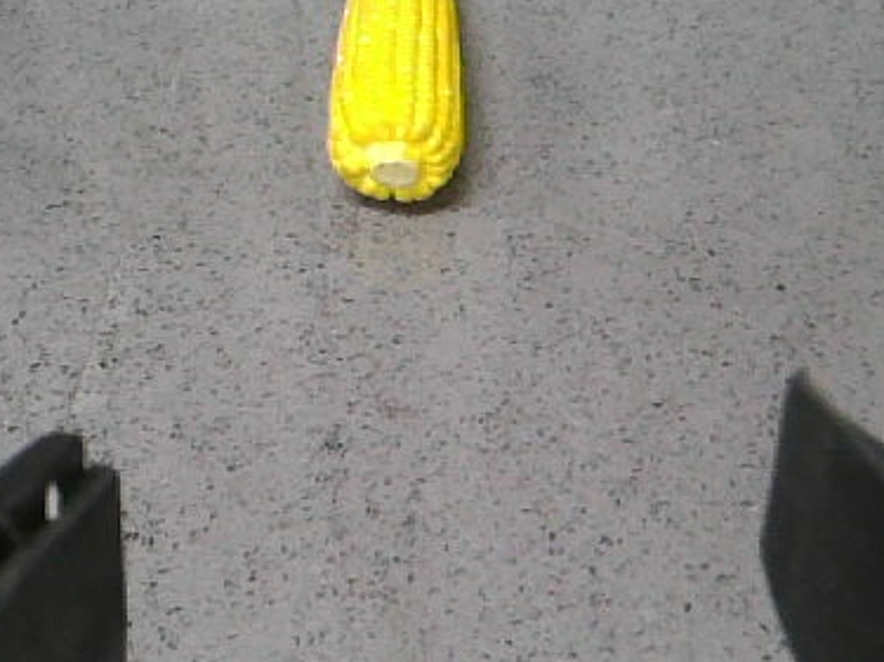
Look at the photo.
the small bright yellow cob ahead of fingertips along the tool axis = 32.0 centimeters
the small bright yellow cob side relative to gripper (left/right) = left
